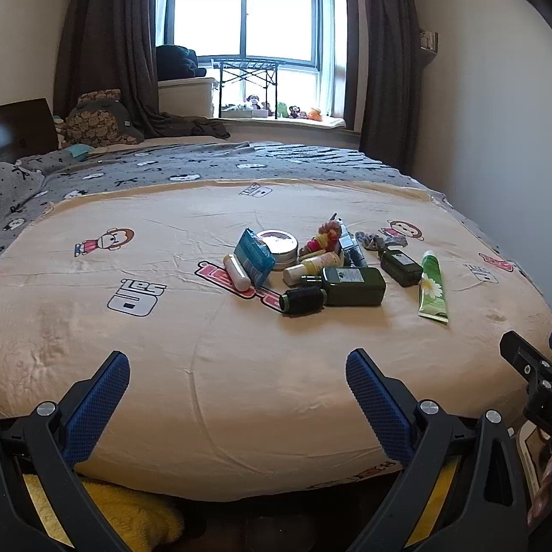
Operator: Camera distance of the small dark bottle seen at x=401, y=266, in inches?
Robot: Its depth is about 13.0 in.
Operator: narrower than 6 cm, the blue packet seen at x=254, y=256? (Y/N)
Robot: Y.
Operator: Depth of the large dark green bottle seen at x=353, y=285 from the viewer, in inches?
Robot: I'd say 11.4 in.
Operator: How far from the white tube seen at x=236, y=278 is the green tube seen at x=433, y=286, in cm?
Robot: Looks like 28.3 cm.
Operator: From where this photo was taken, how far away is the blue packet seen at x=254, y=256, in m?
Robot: It's about 0.328 m away.
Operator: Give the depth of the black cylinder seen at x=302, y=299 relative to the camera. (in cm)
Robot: Around 28.6 cm.
